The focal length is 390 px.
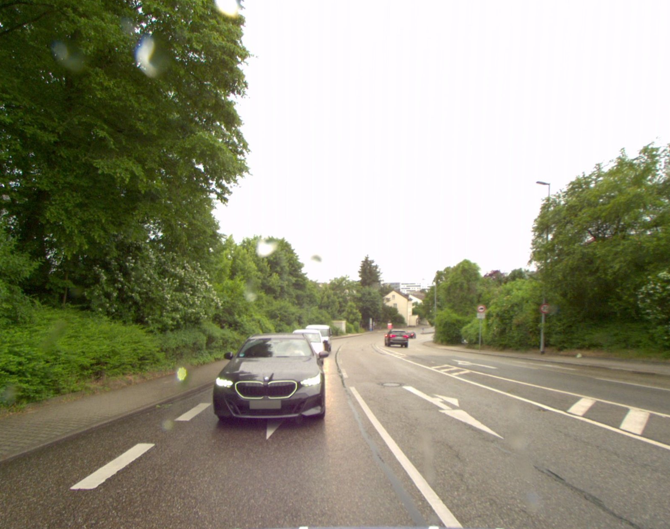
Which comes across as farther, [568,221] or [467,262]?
[467,262]

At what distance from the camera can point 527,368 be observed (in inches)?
658

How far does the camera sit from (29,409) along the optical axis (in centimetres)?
635

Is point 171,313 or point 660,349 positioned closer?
point 171,313

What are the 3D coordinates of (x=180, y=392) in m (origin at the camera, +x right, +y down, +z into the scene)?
(-3.94, 3.20, 9.03)

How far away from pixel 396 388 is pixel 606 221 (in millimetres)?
14755

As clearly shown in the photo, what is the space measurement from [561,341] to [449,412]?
1854cm

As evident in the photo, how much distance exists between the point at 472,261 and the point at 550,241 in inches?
1137

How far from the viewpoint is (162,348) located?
38.2ft

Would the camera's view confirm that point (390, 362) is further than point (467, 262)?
No

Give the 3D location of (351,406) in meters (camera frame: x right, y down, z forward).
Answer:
(0.32, 3.09, 8.01)

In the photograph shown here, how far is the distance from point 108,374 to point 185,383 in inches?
83.0

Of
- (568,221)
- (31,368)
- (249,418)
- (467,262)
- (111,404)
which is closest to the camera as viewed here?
(249,418)

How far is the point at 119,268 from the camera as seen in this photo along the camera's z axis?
12.1m

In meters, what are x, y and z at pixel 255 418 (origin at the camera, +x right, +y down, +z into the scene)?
(-1.22, 2.32, 5.42)

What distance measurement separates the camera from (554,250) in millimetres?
21677

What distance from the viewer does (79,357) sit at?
779 cm

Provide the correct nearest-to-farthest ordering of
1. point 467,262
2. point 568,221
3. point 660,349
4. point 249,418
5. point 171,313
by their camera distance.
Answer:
1. point 249,418
2. point 171,313
3. point 660,349
4. point 568,221
5. point 467,262

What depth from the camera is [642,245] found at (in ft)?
56.4

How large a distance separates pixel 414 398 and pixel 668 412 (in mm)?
4781

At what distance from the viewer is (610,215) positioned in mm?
19135

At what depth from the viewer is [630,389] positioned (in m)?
11.0

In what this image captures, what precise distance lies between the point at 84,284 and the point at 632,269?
2210 centimetres
